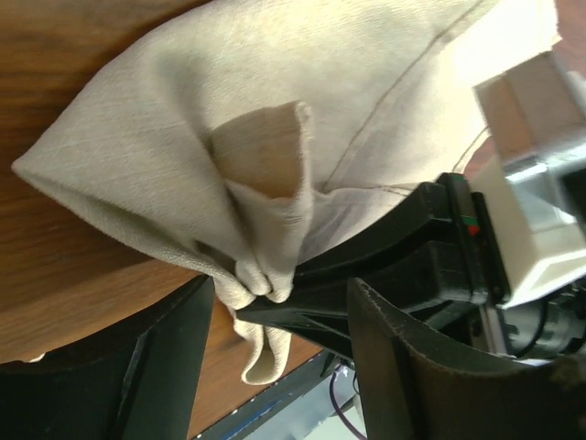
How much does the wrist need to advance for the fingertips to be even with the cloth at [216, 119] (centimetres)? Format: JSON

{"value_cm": 2.9}

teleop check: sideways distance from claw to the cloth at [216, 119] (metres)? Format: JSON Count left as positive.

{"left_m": 0.020}

